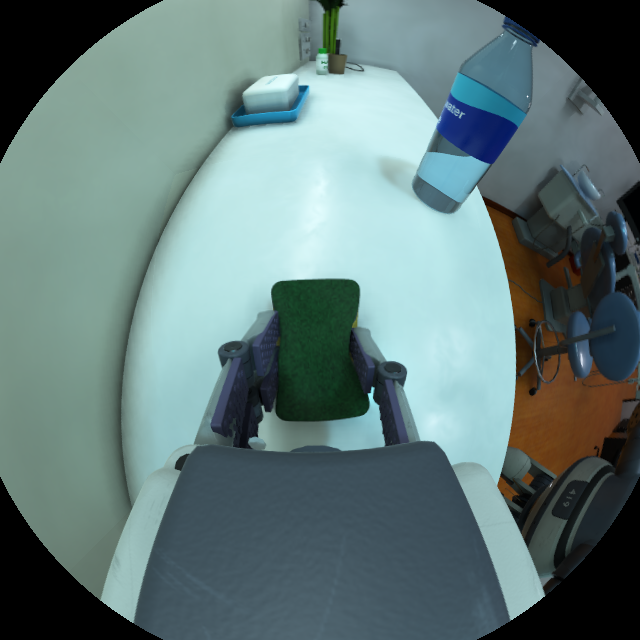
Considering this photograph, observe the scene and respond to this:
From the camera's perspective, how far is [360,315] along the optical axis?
19.2cm

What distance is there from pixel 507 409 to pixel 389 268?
220 millimetres

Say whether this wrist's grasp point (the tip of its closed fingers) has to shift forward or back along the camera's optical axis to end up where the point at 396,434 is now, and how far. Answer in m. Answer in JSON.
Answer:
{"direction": "back", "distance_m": 0.068}

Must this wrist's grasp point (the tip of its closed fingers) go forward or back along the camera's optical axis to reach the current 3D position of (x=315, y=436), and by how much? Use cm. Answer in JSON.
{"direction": "forward", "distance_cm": 3.4}

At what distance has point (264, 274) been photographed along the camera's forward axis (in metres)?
0.20

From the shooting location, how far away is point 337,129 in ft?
0.89

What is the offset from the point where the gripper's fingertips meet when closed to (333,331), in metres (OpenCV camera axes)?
(0.012, -0.013, 0.008)

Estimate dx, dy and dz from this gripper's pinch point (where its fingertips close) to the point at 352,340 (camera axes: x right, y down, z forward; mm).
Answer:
(24, -7, 8)

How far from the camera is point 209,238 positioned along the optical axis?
0.691 ft

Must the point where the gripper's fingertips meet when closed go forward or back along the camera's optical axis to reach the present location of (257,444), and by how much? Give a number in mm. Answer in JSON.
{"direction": "back", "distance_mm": 108}

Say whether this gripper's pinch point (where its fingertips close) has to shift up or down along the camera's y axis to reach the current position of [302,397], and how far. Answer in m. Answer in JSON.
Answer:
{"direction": "down", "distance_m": 0.029}

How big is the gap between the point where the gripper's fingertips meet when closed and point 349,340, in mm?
24

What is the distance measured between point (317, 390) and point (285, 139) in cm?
36.8

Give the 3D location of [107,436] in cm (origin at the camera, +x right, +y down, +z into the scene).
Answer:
(-24.3, 13.3, 13.1)

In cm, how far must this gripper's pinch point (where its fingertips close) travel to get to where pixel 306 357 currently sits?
0.8

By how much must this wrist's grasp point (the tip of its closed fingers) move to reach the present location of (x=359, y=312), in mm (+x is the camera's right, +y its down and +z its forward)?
(39, -27, 61)

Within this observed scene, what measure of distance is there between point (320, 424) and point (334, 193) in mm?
249

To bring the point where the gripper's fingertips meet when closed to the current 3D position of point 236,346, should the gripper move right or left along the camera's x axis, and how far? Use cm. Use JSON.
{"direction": "left", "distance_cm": 3.4}

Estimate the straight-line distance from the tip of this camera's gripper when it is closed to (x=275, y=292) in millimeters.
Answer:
50

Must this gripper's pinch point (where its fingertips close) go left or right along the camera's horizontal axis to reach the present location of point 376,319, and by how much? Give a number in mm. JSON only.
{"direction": "right", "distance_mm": 54}
